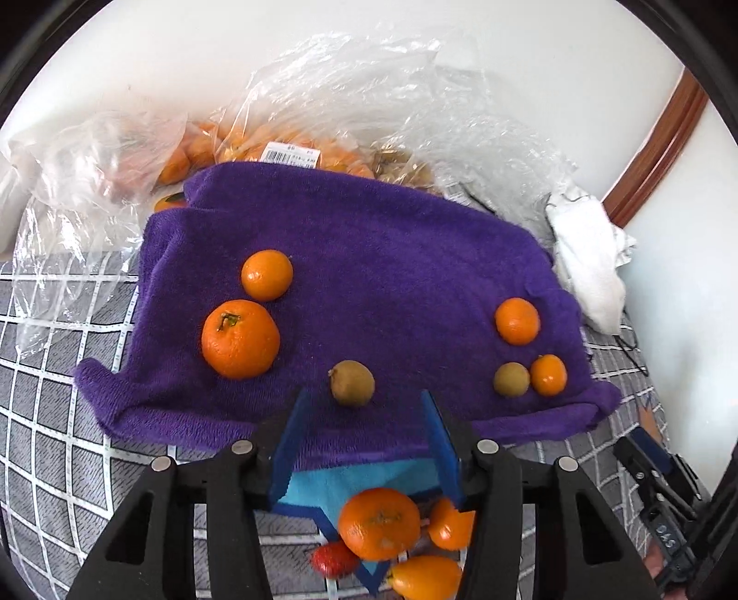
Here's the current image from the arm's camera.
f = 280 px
Depth order question: does the purple terry towel located at [369, 259] come after the brownish-green round fruit located at [353, 383] going away from the camera? (Y/N)
Answer: Y
Judging by depth only, is the large tangerine located at [240, 339] nearer to the viewer than the surface at [579, 424]? (Y/N)
Answer: Y
Judging by depth only, is the surface at [517, 240] nearer to the viewer than the surface at [587, 392]? (Y/N)
Answer: N
The surface at [259, 278] is it farther from camera than the surface at [553, 394]? (Y/N)
Answer: N
